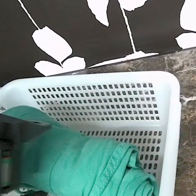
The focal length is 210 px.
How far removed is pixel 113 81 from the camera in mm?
383

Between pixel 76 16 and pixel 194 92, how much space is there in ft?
1.001

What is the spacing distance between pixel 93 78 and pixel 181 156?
20.1cm

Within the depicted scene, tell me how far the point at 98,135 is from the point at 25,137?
22.4 centimetres

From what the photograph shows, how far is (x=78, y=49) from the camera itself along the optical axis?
0.590m

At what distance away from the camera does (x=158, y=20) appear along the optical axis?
49.2cm

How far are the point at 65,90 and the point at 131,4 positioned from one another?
222mm

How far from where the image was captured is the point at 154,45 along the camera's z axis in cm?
53.6

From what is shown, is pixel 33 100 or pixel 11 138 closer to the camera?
pixel 11 138

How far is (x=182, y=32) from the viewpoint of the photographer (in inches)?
19.54

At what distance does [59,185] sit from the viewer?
0.277 m

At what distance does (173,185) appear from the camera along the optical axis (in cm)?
24.4

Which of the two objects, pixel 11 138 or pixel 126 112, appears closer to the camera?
pixel 11 138

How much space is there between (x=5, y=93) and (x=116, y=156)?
0.277 m

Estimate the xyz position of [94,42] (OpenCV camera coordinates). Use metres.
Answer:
(-0.001, -0.123, 0.567)

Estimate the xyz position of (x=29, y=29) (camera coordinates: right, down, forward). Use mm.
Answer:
(-143, -143, 583)

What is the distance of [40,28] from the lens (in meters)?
0.574

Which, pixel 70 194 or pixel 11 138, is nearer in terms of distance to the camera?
pixel 11 138

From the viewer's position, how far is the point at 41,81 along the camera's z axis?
444 mm

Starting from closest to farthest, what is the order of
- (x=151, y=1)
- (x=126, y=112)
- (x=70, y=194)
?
(x=70, y=194)
(x=126, y=112)
(x=151, y=1)

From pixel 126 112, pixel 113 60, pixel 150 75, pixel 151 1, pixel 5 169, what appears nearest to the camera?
pixel 5 169

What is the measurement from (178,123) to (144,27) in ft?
0.958

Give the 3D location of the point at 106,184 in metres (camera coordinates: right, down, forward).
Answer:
(0.011, 0.099, 0.266)
